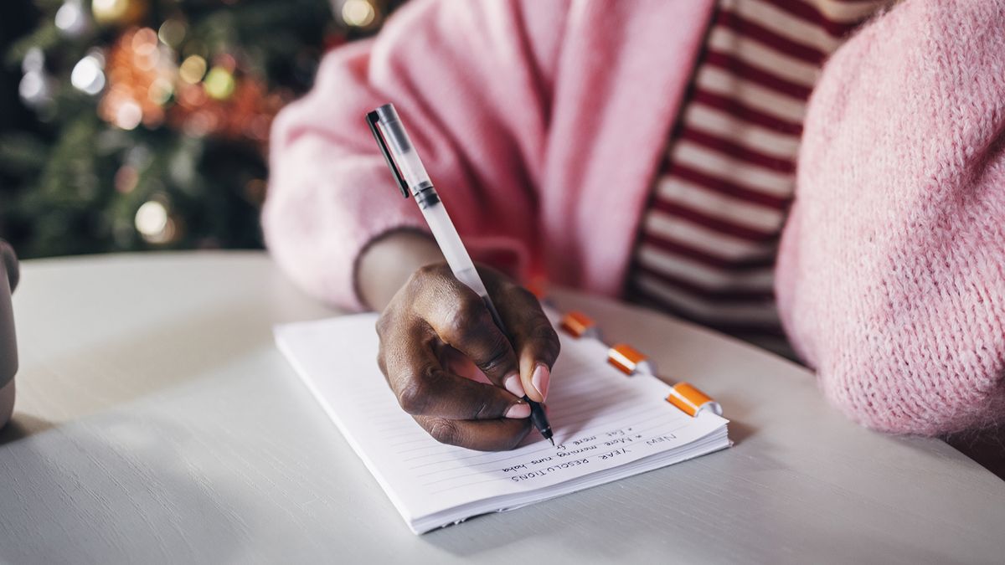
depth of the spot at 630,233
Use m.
It's roughly 0.58 m from the lens.
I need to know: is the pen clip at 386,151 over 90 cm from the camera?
No
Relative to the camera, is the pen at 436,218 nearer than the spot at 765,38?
Yes
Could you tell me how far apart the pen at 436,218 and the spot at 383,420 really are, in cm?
It's about 8 cm.
